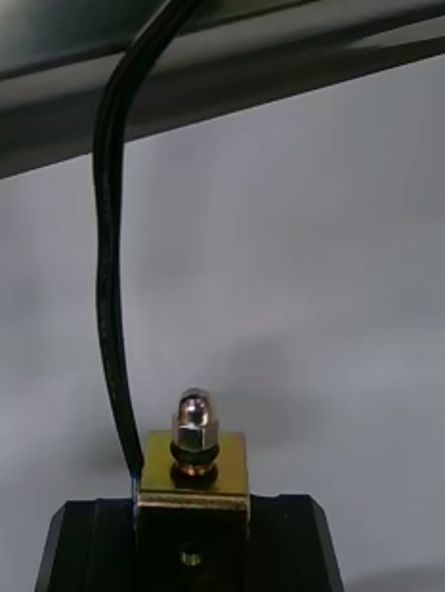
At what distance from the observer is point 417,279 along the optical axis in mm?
116

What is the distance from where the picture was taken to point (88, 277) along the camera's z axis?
0.108 meters

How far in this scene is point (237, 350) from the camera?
116 mm

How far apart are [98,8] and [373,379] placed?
0.073 m

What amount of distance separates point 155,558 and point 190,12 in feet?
0.213

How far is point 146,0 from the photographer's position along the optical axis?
0.071 m

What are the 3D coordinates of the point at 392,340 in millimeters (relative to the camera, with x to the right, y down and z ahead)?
(26, 6, 119)

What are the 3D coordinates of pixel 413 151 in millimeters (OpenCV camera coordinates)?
(28, -21, 108)

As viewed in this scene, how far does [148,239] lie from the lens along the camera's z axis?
107mm

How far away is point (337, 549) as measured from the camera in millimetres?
131

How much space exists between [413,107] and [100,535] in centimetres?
7.1

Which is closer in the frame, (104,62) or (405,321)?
(104,62)

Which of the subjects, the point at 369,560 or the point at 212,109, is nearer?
the point at 212,109

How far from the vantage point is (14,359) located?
0.111 metres

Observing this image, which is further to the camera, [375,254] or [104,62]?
[375,254]

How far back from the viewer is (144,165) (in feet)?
0.339

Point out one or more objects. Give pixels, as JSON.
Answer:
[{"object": "black cable", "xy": [107, 205]}]

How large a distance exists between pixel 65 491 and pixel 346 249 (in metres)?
0.056
